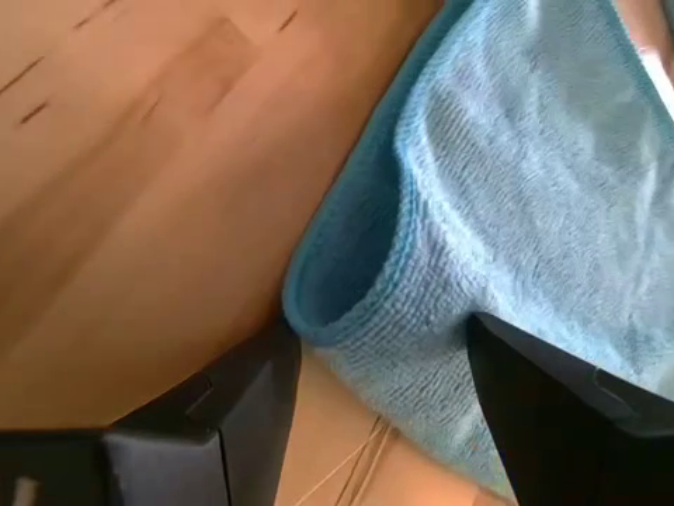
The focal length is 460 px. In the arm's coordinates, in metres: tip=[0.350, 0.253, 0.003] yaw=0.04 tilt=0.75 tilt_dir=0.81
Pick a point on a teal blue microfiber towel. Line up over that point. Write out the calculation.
Teal blue microfiber towel: pixel (520, 205)
Where the gripper would land: (384, 332)
Error right in the image ≈ 0.064 m
Error up in the image ≈ 0.040 m
Image right, in the arm's axes = (cos(yaw), sin(yaw)) = (cos(0.04), sin(0.04)) = (0.999, 0.040)
Image up, in the arm's axes = (-sin(yaw), cos(yaw)) = (-0.040, 0.999)
Move = error right · image right + error up · image up = 0.064 · (0.999, 0.040) + 0.040 · (-0.040, 0.999) = (0.062, 0.043) m
Goal = tip + move = (0.350, 0.253) + (0.062, 0.043) = (0.412, 0.296) m
Length of the move = √(0.062² + 0.043²) = 0.075 m
Lined up before moving (within 0.02 m)? 0.075 ≥ 0.02, so no
